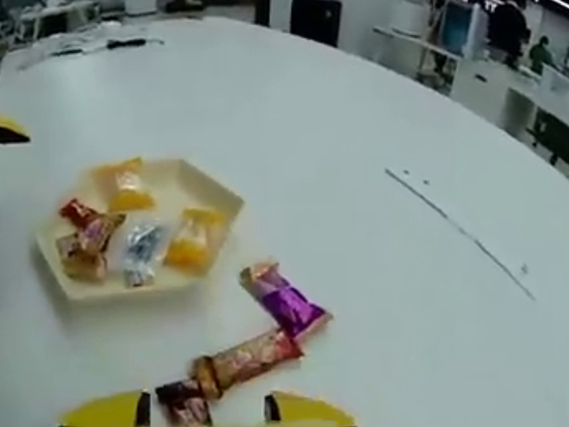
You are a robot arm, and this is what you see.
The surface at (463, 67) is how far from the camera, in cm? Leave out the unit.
197.0
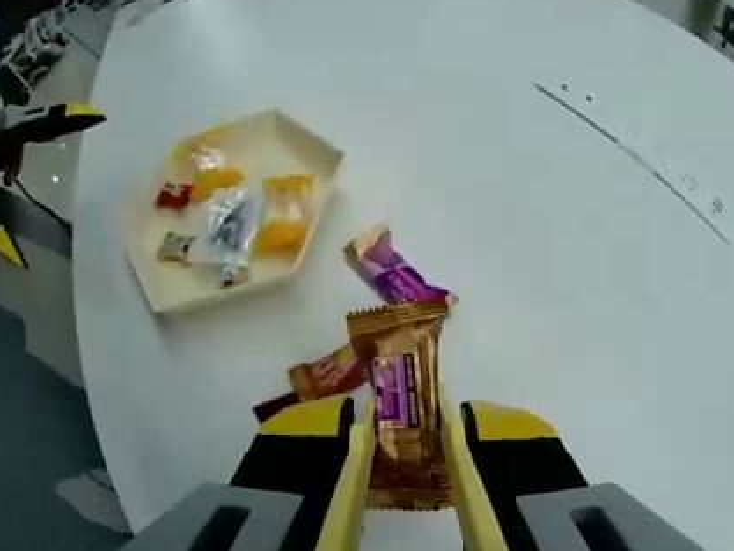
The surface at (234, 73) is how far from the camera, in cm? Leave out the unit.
46.5
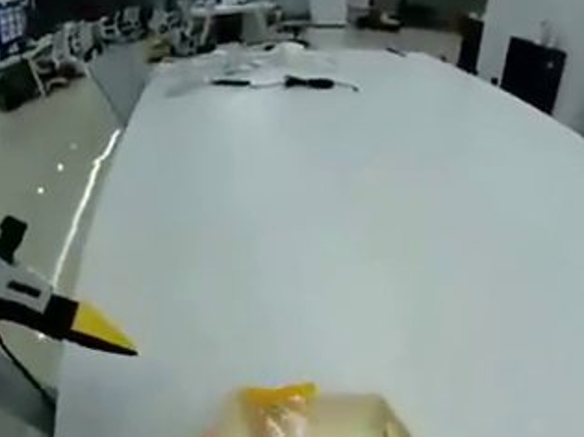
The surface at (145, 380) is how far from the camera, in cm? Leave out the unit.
32.4
